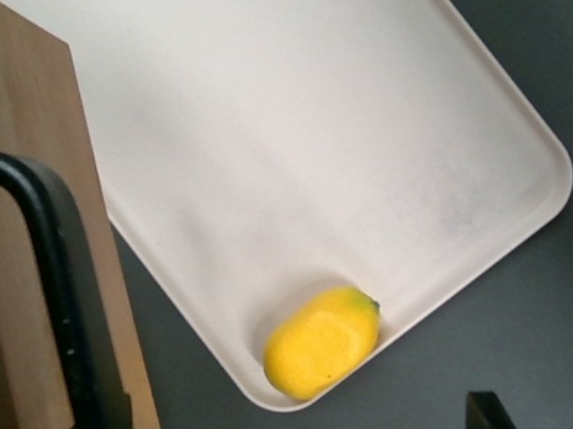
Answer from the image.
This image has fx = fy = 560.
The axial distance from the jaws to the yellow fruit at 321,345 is 7.1 in.
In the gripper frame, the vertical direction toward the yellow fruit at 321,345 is down.
